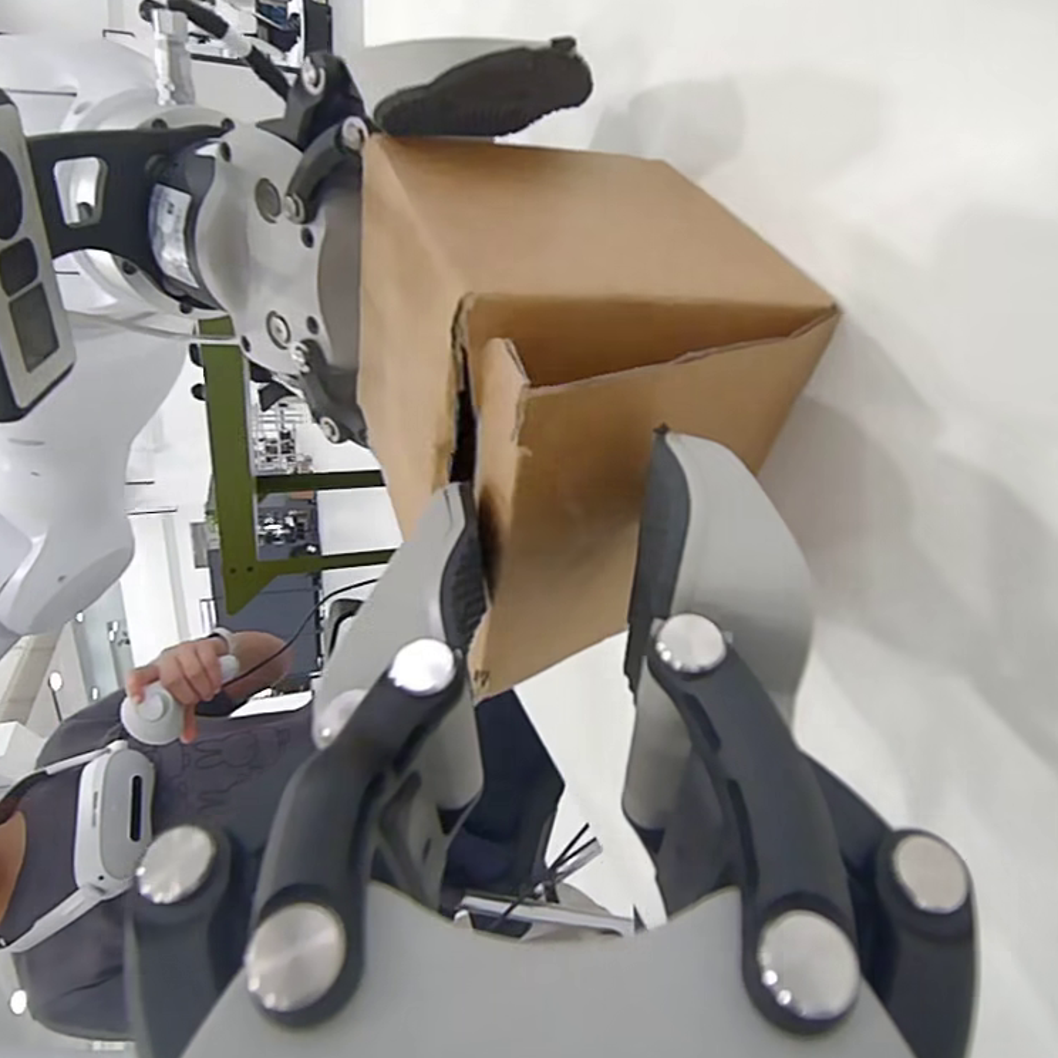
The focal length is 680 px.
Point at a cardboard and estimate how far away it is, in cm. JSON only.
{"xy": [553, 307], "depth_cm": 11.0}
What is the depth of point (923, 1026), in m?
0.057
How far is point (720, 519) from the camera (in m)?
0.098
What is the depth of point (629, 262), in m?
0.123
